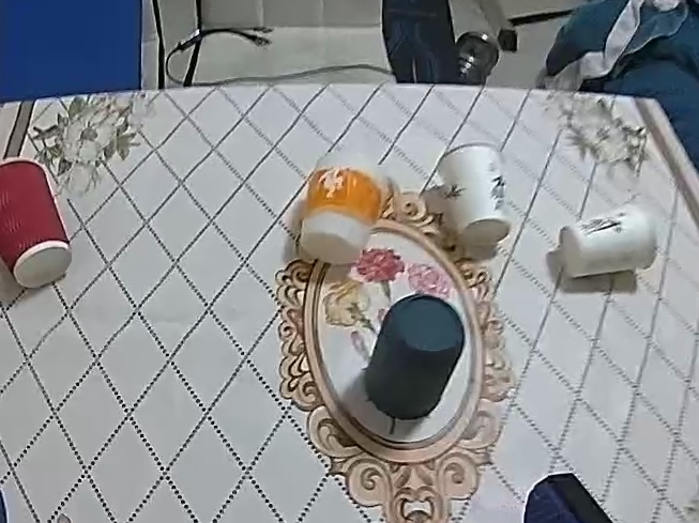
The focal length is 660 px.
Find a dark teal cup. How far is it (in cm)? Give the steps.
Location: (413, 359)
Endpoints: (376, 340), (452, 375)
Size in the image = sqrt((452 - 376)^2 + (375 - 340)^2) = 84 px
Actual size ≈ 6.5 cm
Distance from the camera = focal length * actual size / size in the image = 660 * 6.5 / 84 = 51.1 cm
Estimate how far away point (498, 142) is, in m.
0.72
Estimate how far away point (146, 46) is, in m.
1.25
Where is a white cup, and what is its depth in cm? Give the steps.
Location: (474, 190)
Endpoints: (454, 148), (480, 259)
Size in the image = sqrt((480 - 454)^2 + (259 - 148)^2) = 114 px
Actual size ≈ 11.5 cm
Distance from the camera = focal length * actual size / size in the image = 660 * 11.5 / 114 = 66.6 cm
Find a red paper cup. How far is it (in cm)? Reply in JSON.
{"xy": [23, 220], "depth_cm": 58.3}
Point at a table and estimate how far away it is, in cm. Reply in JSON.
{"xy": [151, 418], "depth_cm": 54.1}
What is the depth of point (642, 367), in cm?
55.6
